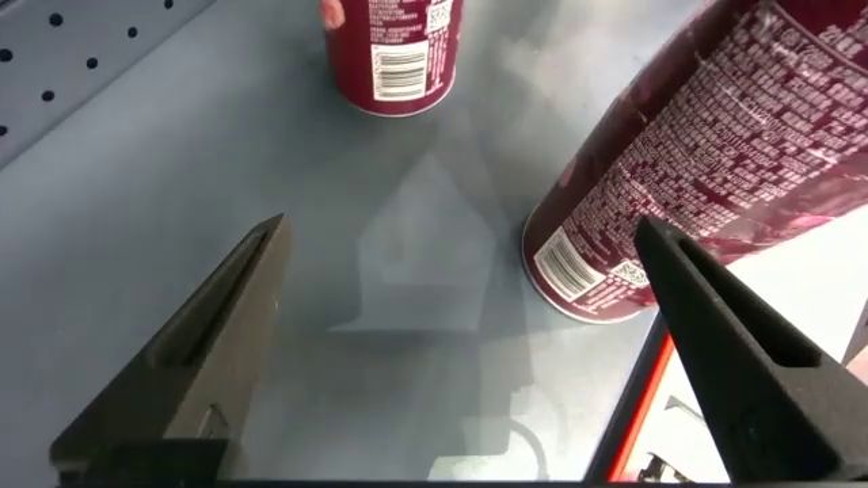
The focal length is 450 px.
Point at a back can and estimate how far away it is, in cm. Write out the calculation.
Pixel: (393, 54)
Opposite edges: (328, 58), (455, 58)
Apparent span = 455 - 328 = 127 px
Actual span ≈ 6.1 cm
Depth = focal length · actual span / apparent span = 450 · 6.1 / 127 = 21.6 cm
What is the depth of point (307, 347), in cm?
18.7
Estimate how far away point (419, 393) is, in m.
0.183
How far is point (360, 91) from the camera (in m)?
0.220
